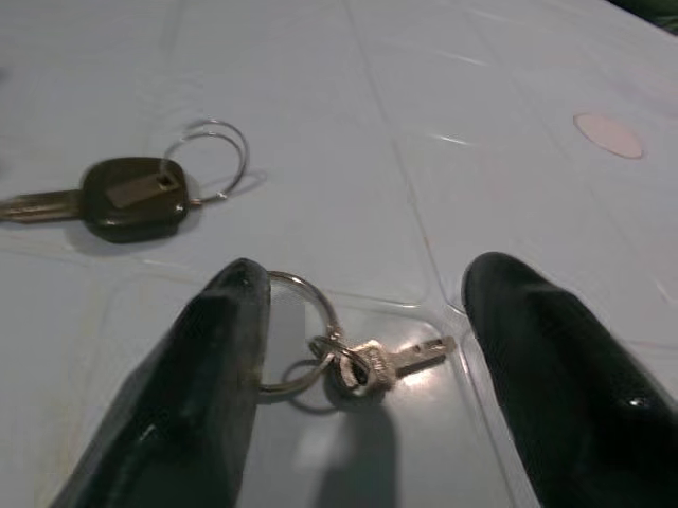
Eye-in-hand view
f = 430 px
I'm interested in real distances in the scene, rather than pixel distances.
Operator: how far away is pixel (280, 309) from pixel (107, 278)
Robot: Approximately 5.1 cm
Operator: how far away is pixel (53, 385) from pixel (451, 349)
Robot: Approximately 11.2 cm
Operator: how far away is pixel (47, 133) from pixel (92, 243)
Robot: Approximately 5.6 cm
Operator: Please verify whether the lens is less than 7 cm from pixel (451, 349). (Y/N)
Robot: N
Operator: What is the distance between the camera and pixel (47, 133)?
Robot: Approximately 15.5 cm
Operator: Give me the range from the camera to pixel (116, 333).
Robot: Approximately 11.5 cm
